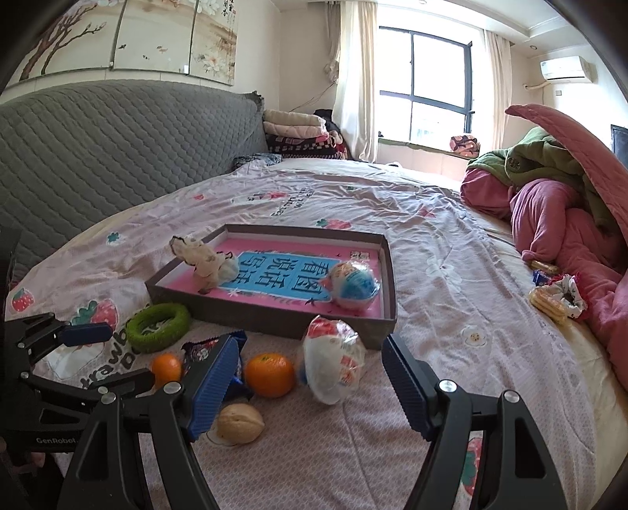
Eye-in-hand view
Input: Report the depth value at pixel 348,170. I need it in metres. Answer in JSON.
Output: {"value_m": 1.23}
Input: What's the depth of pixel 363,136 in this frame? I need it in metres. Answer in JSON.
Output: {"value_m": 2.27}
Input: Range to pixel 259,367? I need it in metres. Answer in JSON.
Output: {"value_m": 0.17}
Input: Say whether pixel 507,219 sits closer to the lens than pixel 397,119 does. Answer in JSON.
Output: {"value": true}
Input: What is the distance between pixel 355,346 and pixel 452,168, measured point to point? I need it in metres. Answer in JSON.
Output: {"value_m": 3.06}
